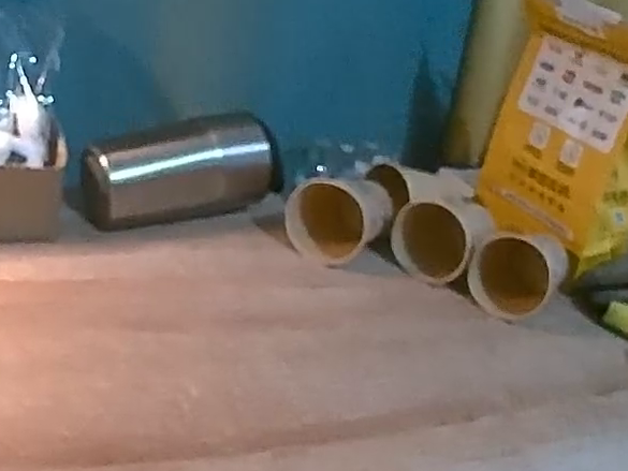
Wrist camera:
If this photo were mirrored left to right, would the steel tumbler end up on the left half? no
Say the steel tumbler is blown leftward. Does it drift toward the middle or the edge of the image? the edge
